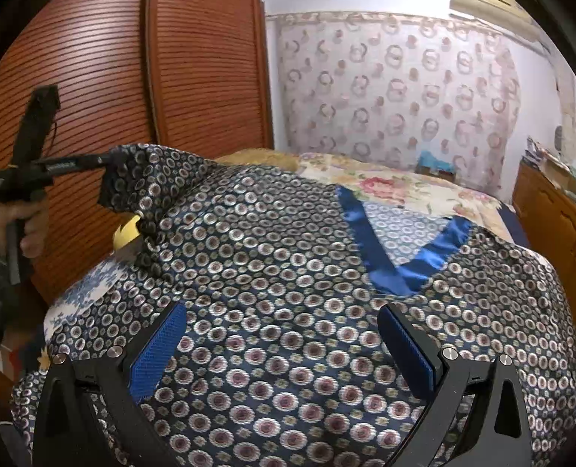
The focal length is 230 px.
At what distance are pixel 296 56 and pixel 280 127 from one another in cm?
75.0

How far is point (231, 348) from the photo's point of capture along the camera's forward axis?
16.4 centimetres

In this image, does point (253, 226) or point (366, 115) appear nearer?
point (253, 226)

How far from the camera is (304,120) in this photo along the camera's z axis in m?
2.00

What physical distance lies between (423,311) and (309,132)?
2135 millimetres

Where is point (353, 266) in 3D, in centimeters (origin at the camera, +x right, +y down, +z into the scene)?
(7.1, 3.5, 24.1)

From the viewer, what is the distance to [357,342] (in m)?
0.16

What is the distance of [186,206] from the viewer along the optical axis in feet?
0.89

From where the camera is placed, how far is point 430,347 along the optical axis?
68mm

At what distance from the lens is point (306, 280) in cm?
22.4

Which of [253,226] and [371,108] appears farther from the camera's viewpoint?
[371,108]

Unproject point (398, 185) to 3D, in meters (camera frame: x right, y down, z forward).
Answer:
(0.589, -0.256, 1.106)

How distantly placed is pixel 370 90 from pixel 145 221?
6.533ft

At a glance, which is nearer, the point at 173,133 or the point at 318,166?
the point at 173,133

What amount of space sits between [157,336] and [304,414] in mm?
110

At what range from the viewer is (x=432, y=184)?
1.11 m

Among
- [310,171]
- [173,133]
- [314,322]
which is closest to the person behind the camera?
[314,322]

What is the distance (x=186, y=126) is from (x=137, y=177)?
0.69m

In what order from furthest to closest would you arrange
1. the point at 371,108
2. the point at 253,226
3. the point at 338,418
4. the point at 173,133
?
the point at 371,108
the point at 173,133
the point at 253,226
the point at 338,418

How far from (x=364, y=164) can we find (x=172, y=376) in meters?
1.46

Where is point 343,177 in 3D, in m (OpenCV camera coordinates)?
(0.298, -0.305, 1.198)

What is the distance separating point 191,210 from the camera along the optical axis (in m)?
0.27

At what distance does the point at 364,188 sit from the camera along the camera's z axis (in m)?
1.08
